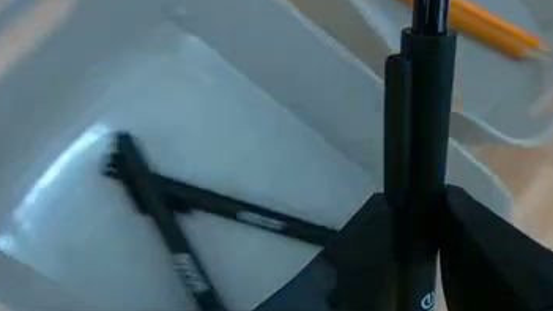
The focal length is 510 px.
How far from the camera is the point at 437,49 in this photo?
0.281 feet

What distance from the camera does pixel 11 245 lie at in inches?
9.24

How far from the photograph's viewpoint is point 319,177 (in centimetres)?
26.4

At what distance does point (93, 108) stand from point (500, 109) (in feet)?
0.720

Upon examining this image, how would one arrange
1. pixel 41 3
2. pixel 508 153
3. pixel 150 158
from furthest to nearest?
pixel 508 153, pixel 150 158, pixel 41 3

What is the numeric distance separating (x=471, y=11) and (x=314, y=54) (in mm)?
132

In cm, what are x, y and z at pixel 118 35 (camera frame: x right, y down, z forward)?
(-7.0, -5.5, 24.5)

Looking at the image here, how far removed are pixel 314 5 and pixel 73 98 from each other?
0.121 meters

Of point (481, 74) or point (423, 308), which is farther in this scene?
point (481, 74)

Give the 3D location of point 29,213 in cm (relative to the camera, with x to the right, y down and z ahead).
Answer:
(-10.2, 2.4, 23.8)

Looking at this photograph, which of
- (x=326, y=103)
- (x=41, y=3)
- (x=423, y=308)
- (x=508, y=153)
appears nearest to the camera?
(x=423, y=308)

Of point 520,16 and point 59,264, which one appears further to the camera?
point 520,16

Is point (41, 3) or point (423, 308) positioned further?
point (41, 3)

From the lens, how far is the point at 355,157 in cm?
26.2

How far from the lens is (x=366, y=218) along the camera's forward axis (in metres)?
0.089

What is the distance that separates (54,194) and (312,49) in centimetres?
12.9

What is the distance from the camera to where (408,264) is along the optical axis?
9.9cm

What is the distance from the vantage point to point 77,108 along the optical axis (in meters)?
0.247

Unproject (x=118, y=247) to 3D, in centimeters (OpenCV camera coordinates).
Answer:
(-6.7, 4.0, 24.2)

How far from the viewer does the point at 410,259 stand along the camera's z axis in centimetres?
9.8

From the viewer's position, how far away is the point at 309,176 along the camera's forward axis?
26.4 centimetres

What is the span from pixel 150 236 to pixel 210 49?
0.093m

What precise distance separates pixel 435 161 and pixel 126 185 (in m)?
0.174
